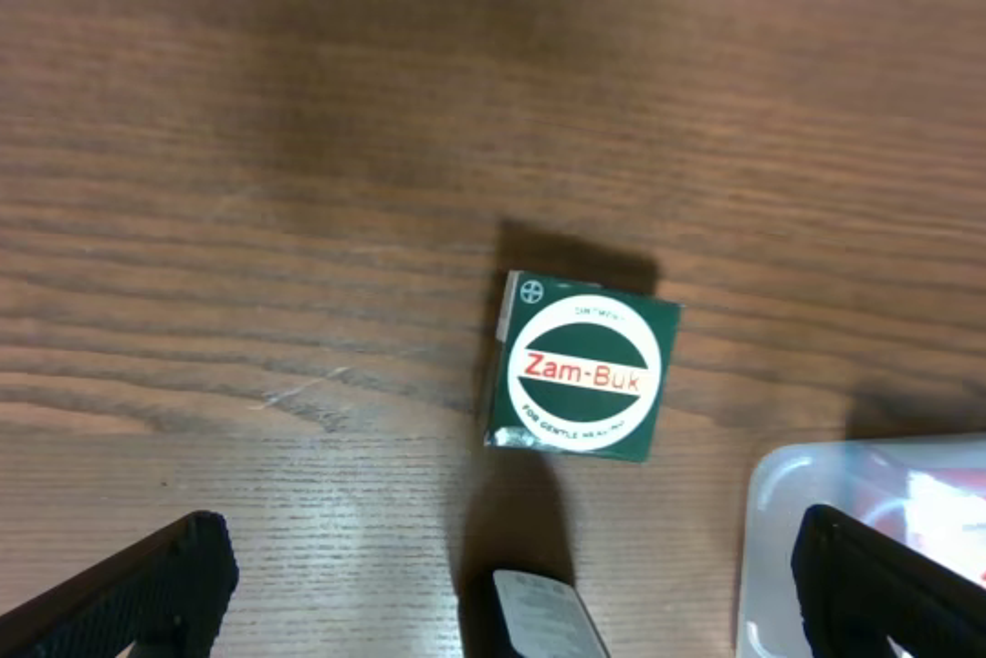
The dark green ointment box seen at (587, 335) within 20 cm of the fingers' ends?
Yes
